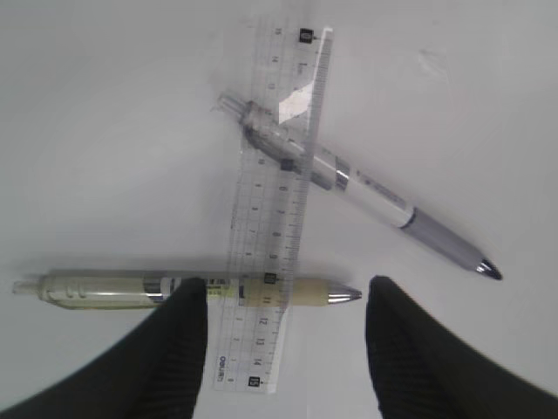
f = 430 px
Operator: Which is positioned farther from the gripper's fingertips, the cream pen @ x=105, y=286 or the grey-grip pen @ x=375, y=196?
Robot: cream pen
Operator: For reaching the cream pen @ x=105, y=286, does the whitish ruler @ x=275, y=210 go up or down in the picture?
Robot: down
Operator: In the photo, does the grey-grip pen @ x=375, y=196 lie right or left of the whitish ruler @ x=275, y=210?
Robot: right
